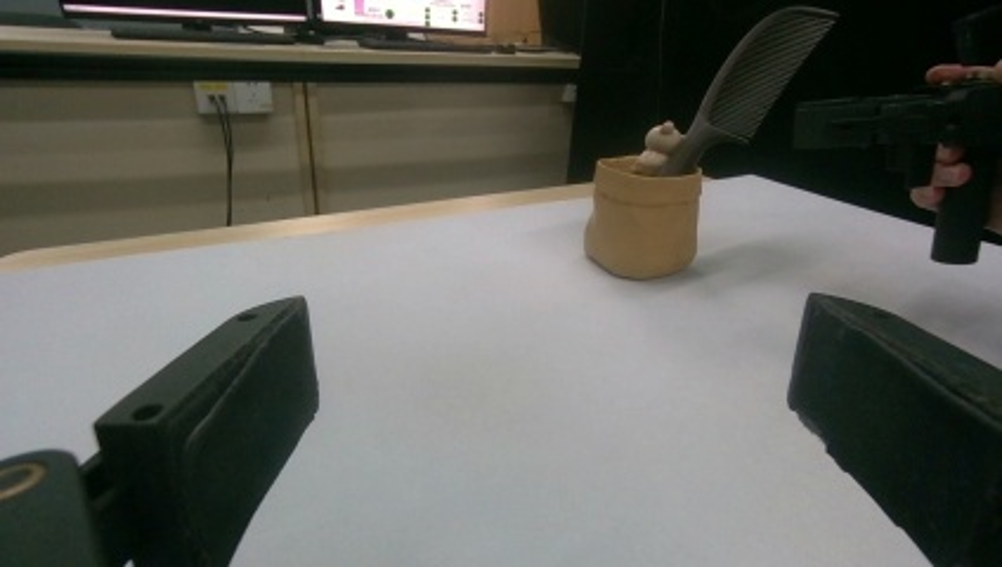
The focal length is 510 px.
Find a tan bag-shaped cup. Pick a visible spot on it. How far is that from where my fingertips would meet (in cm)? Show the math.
Where the fingertips would meet: at (545, 318), depth ≈ 11.4 cm
Tan bag-shaped cup: at (646, 216), depth ≈ 35.3 cm
Forward = object depth - fingertip depth = 35.3 - 11.4 = 23.9 cm
Right of the fingertips ≈ 9.0 cm
Down from the fingertips ≈ -5.4 cm
Straight-line distance = sqrt(forward^2 + right^2 + down^2) = sqrt(23.9^2 + 9.0^2 + (-5.4)^2) = 26.1 cm
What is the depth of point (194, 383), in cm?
6.3
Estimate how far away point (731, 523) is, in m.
0.194
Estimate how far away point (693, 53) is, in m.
1.184
